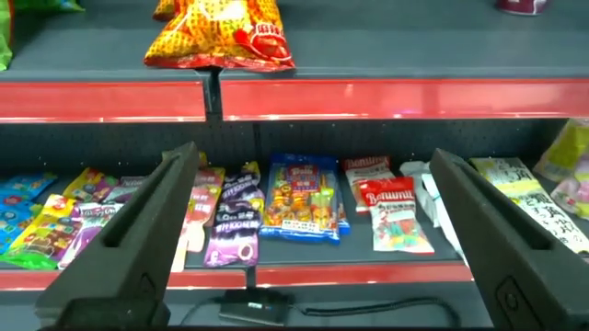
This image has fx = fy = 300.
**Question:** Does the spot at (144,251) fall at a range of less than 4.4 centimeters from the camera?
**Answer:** no

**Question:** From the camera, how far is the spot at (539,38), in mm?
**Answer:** 382 millimeters

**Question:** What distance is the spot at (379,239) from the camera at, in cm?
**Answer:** 60.9 centimeters

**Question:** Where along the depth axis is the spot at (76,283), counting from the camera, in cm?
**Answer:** 6.8 centimeters

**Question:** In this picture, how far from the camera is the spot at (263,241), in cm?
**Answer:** 61.5 centimeters

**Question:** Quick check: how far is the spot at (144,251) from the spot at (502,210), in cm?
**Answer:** 10.6 centimeters

